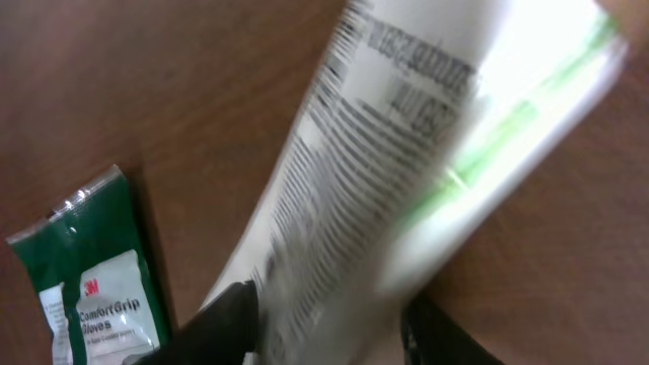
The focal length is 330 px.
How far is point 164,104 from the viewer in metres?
0.166

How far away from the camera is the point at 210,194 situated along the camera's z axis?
0.493 ft

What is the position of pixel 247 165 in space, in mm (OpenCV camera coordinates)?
(-31, -6, 137)

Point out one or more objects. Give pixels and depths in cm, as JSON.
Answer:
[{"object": "white tube", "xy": [407, 173], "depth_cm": 8.9}]

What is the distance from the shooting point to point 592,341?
0.262ft

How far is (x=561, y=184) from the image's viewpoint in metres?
0.082

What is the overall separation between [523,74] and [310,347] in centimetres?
9.5

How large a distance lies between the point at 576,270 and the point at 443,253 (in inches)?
1.23

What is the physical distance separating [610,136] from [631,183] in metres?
0.012

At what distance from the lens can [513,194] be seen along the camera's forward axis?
8.7cm

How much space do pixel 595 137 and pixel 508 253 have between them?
3.5 centimetres

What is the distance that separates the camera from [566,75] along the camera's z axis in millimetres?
75

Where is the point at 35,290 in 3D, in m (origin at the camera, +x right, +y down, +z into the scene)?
(-0.206, 0.079, 0.235)

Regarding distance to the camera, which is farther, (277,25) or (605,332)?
(277,25)

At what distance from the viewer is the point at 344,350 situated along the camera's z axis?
0.103m

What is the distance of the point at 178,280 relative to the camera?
0.541 ft

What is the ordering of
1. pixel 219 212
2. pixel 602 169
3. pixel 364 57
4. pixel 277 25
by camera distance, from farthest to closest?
pixel 219 212
pixel 277 25
pixel 364 57
pixel 602 169

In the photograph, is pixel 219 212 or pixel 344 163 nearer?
pixel 344 163
